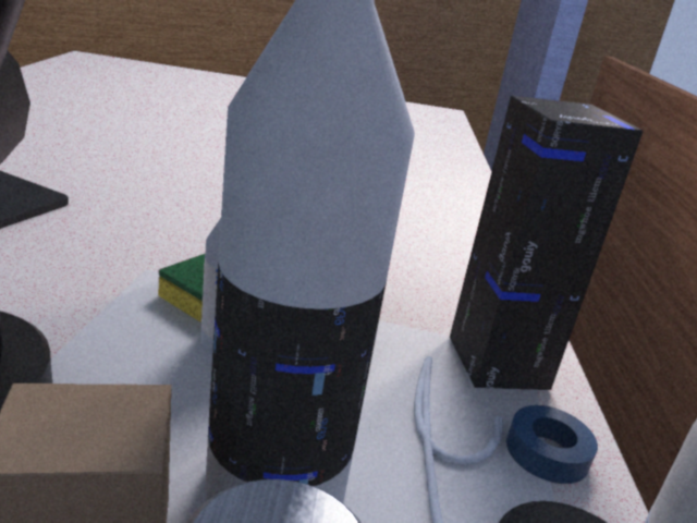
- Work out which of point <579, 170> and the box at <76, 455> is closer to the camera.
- The box at <76, 455>
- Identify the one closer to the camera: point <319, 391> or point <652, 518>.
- Point <652, 518>
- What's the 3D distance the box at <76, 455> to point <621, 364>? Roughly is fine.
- 1.04 meters
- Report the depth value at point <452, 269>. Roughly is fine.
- 0.72 meters
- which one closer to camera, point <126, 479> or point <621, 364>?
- Point <126, 479>
